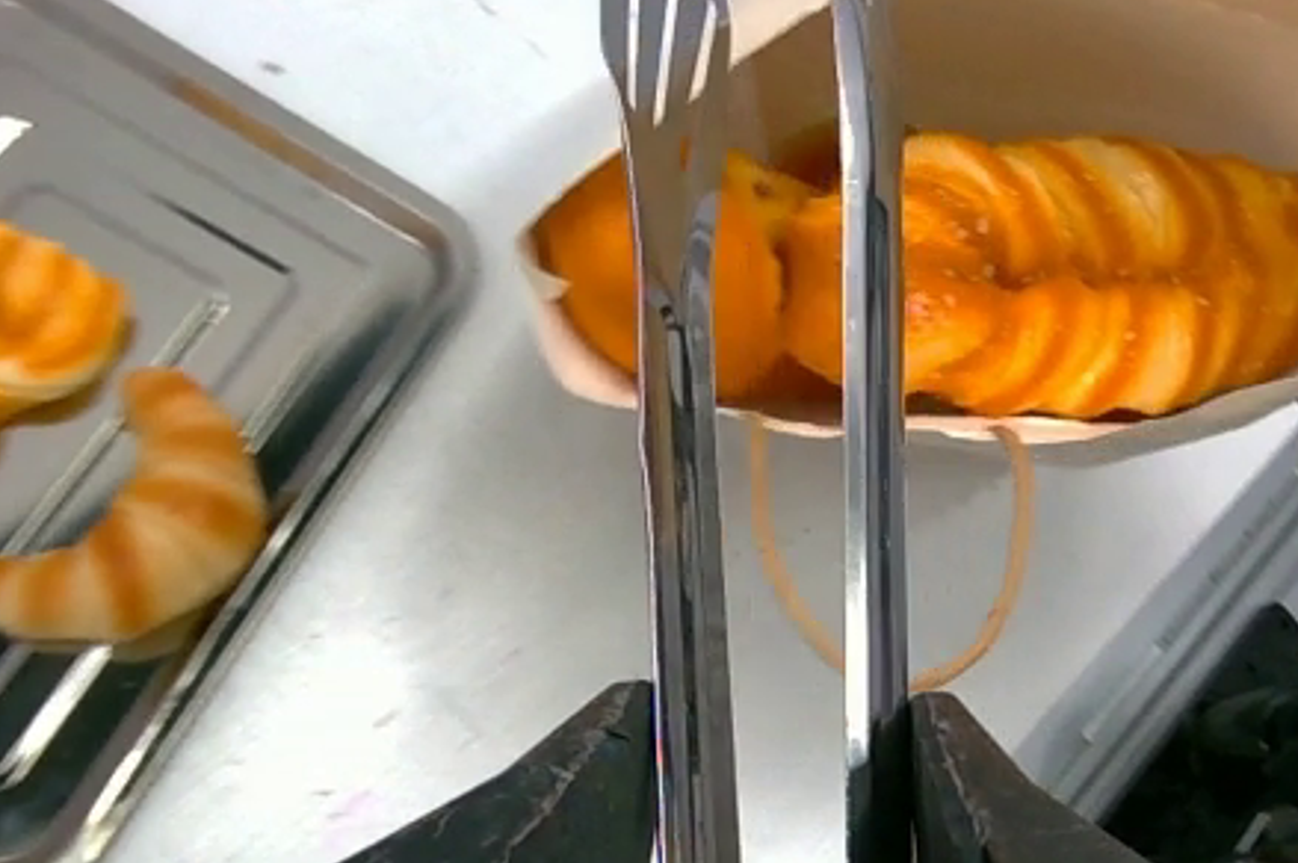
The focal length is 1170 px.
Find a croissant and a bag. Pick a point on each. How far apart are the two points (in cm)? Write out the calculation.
Croissant: pixel (122, 554), depth: about 42.2 cm
Bag: pixel (1068, 279), depth: about 38.4 cm
Difference across the image: about 35.0 cm
Depth difference = 42.2 - 38.4 = 3.8 cm
Distance = sqrt(difference across the image^2 + depth difference^2) = sqrt(35.0^2 + 3.8^2) = 35.2 cm
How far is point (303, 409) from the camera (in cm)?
50.0
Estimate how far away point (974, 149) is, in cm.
37.6
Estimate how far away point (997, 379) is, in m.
0.375
